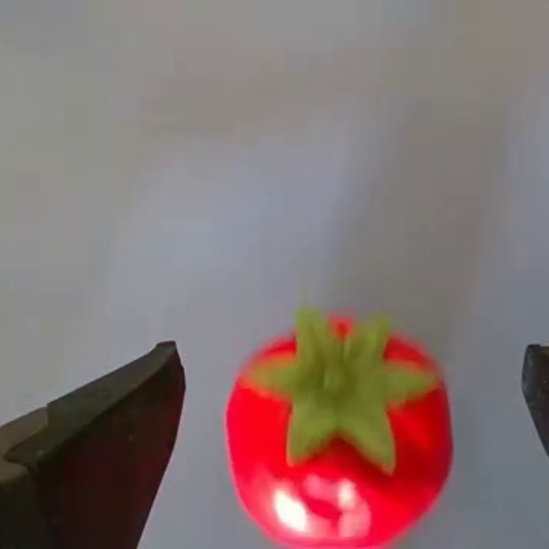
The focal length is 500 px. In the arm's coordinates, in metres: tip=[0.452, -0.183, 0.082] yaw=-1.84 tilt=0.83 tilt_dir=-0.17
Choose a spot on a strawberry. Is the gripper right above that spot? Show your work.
Strawberry: pixel (339, 430)
Going straight down, the gripper lands at: (360, 391)
Gap right in the picture ≈ -0.006 m
Gap up in the picture ≈ -0.010 m
Picture right, in the arm's axes = (cos(yaw), sin(yaw)) = (cos(-1.84), sin(-1.84)) = (-0.266, -0.964)
Picture up, in the arm's axes = (-sin(yaw), cos(yaw)) = (0.964, -0.266)
Move = gap right × picture right + gap up × picture up = -0.006 × (-0.266, -0.964) + (-0.010) × (0.964, -0.266) = (-0.008, 0.008) m
Goal = tip + move = (0.452, -0.183) + (-0.008, 0.008) = (0.444, -0.175) m
Distance to move = √((-0.008)² + 0.008²) = 0.011 m
Lined up (within 0.02 m)? 0.011 < 0.02, so yes
